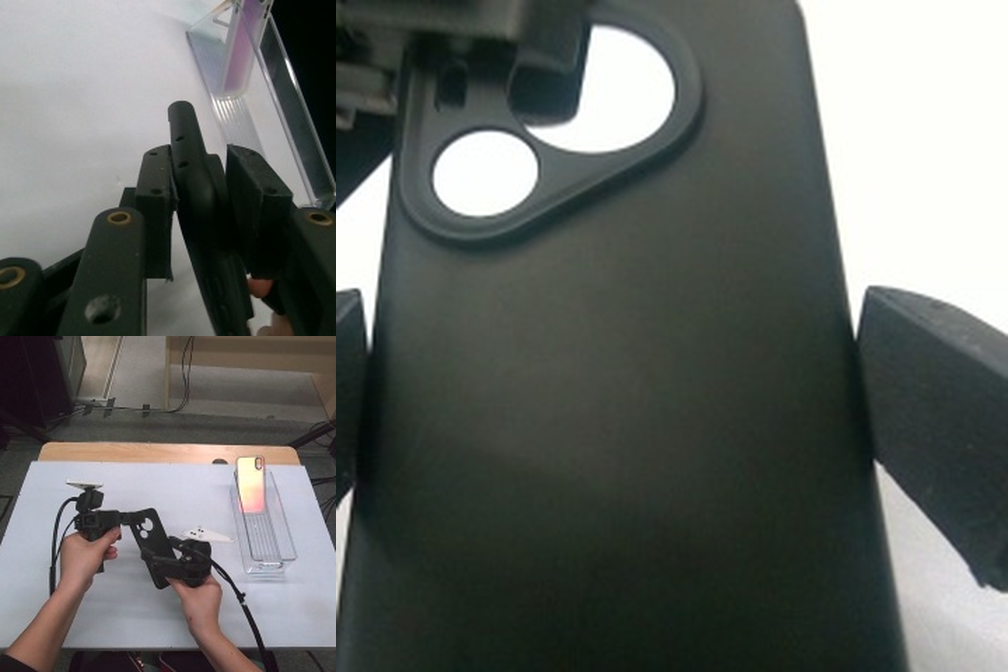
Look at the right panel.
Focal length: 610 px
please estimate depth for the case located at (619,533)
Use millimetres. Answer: About 78 mm from the camera.
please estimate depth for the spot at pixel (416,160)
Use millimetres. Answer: About 91 mm from the camera.
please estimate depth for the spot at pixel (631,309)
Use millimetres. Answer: About 88 mm from the camera.
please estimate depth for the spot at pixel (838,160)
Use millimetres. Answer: About 246 mm from the camera.
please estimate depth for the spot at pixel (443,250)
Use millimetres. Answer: About 87 mm from the camera.
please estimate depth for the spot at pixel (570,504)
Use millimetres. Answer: About 78 mm from the camera.
